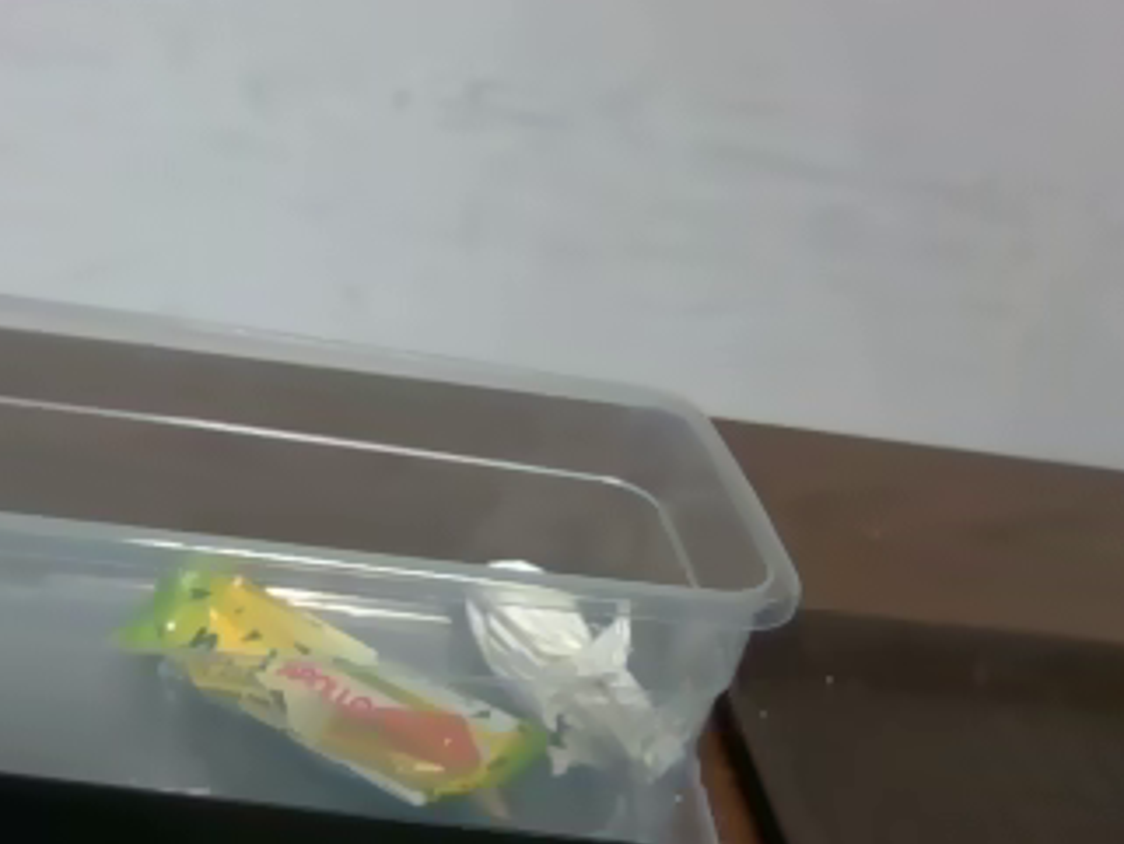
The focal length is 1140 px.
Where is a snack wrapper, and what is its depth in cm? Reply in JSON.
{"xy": [439, 747], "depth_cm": 29.2}
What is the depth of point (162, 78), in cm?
51.8
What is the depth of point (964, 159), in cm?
57.8
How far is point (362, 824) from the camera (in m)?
0.272
